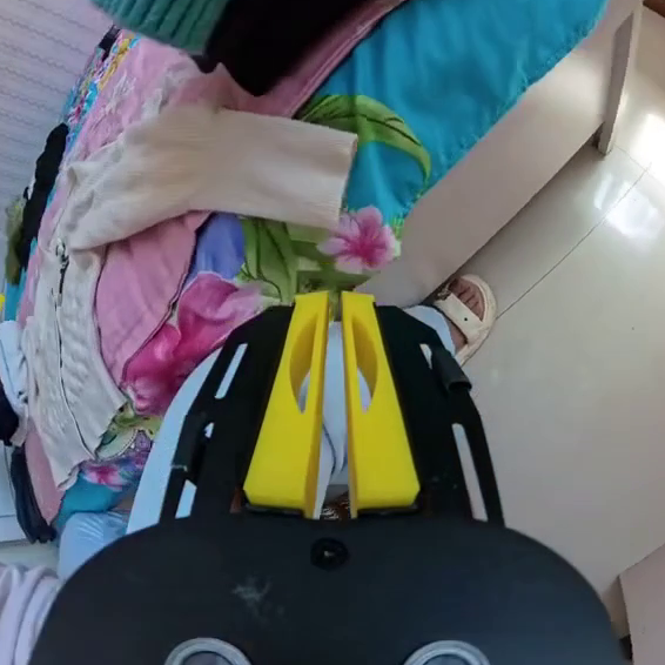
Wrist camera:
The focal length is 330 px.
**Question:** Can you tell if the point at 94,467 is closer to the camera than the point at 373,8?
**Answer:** no

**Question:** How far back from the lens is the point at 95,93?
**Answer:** About 71.6 centimetres from the camera.

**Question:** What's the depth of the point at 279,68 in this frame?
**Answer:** 20.1 centimetres or so.

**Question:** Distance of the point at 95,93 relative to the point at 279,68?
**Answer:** approx 104.3 centimetres

